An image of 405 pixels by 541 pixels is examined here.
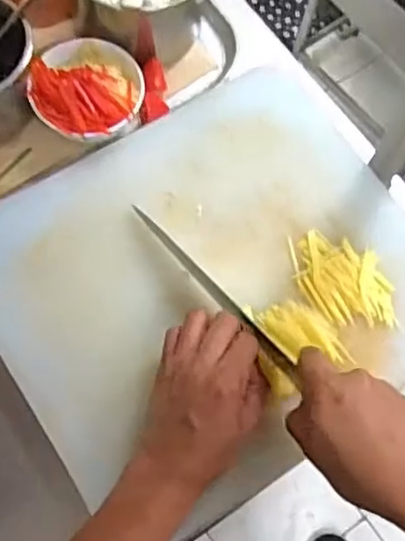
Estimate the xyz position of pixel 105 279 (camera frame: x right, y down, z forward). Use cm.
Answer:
(-9.0, 0.9, 57.1)

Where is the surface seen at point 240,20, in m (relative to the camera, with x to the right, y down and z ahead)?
(0.042, -0.280, 0.711)

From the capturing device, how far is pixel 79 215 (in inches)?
23.02

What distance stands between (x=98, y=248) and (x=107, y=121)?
0.122m

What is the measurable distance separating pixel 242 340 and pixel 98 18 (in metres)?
0.358

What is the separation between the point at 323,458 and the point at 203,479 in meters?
0.095

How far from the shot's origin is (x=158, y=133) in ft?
2.070

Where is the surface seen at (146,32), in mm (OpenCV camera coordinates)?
(-57, -240, 638)

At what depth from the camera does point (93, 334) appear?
0.552m

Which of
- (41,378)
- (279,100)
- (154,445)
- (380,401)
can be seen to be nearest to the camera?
(380,401)

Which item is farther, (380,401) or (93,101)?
(93,101)

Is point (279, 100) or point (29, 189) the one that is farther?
point (279, 100)

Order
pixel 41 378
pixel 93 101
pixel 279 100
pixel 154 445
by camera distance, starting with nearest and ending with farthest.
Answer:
pixel 154 445, pixel 41 378, pixel 93 101, pixel 279 100

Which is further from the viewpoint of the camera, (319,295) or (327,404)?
(319,295)

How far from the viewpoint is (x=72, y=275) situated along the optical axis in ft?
1.861

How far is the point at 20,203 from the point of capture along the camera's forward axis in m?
0.585

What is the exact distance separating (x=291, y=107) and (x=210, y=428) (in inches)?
13.88

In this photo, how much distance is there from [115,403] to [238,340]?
0.126 meters

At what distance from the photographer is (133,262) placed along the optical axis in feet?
1.897

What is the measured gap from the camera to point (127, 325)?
0.560 metres

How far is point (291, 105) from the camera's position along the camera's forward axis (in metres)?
0.649

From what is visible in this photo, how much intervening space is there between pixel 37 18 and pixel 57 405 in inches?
16.21

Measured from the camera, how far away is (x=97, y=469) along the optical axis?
512mm
